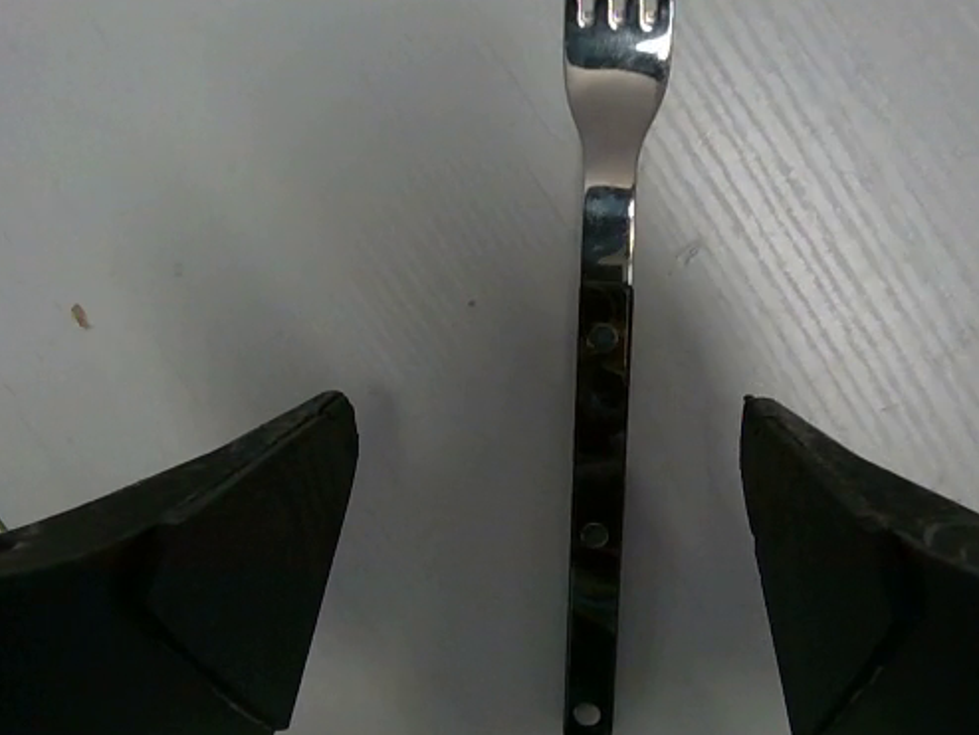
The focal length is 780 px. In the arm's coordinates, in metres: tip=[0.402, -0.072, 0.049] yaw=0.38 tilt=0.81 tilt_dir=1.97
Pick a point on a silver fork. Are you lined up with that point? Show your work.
Silver fork: pixel (607, 339)
Where the gripper would land if lowered vertically: (554, 384)
Gap right in the image ≈ 0.012 m
Gap up in the image ≈ 0.011 m
Image right, in the arm's axes = (cos(yaw), sin(yaw)) = (cos(0.38), sin(0.38)) = (0.929, 0.371)
Image up, in the arm's axes = (-sin(yaw), cos(yaw)) = (-0.371, 0.929)
Move = gap right × image right + gap up × image up = 0.012 × (0.929, 0.371) + 0.011 × (-0.371, 0.929) = (0.007, 0.015) m
New position = tip + move = (0.402, -0.072) + (0.007, 0.015) = (0.409, -0.057) m
Distance to move = √(0.007² + 0.015²) = 0.017 m
Lined up (within 0.02 m)? 0.017 < 0.02, so yes
